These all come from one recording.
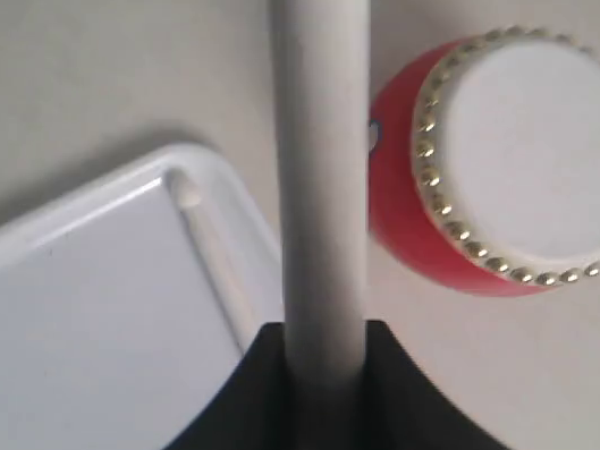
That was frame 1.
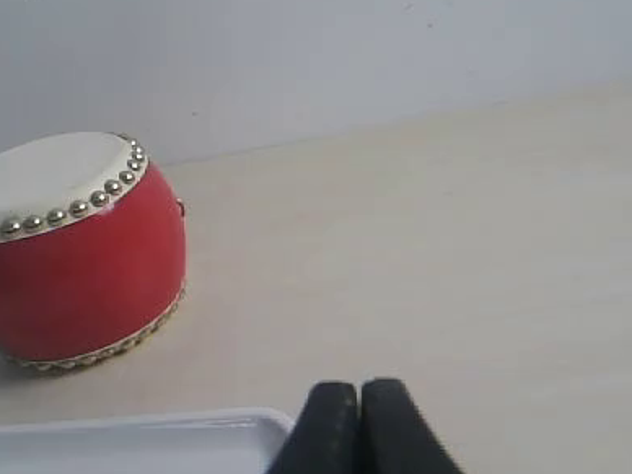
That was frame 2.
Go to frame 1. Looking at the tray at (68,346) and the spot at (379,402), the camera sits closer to the spot at (379,402).
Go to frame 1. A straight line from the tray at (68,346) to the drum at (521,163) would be 24 cm long.
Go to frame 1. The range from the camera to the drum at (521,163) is 25 cm.
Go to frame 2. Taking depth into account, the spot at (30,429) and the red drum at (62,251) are 9 cm apart.
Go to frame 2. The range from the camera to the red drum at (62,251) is 43 cm.
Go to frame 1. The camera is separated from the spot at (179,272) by 31 cm.
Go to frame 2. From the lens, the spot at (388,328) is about 45 cm away.
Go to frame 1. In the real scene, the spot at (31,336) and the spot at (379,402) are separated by 25 cm, point to point.
